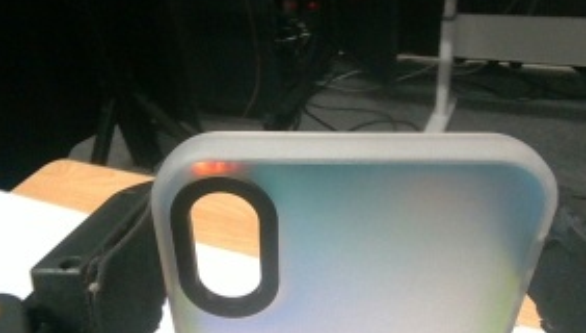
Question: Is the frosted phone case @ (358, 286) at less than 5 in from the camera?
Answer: yep

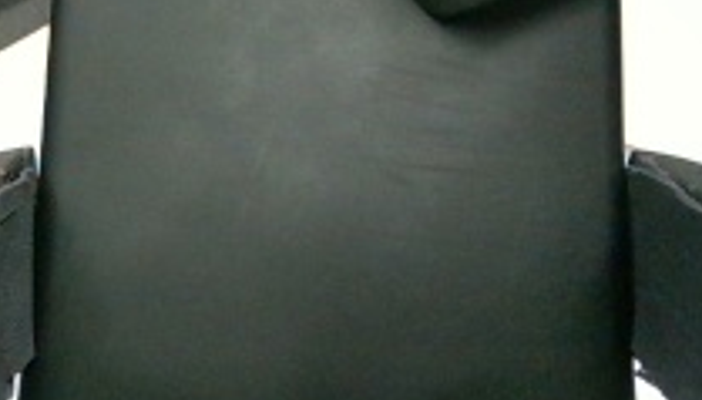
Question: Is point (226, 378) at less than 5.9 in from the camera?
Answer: yep

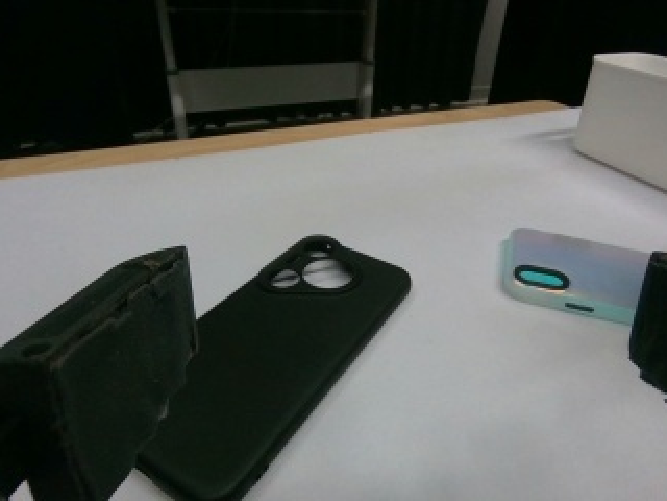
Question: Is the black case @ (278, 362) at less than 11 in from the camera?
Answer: yep

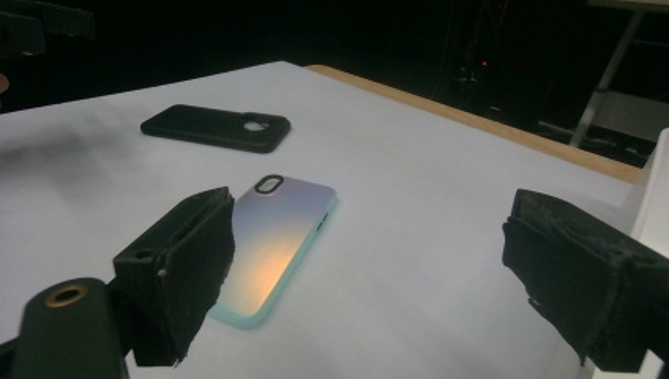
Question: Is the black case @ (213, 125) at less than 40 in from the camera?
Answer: yep

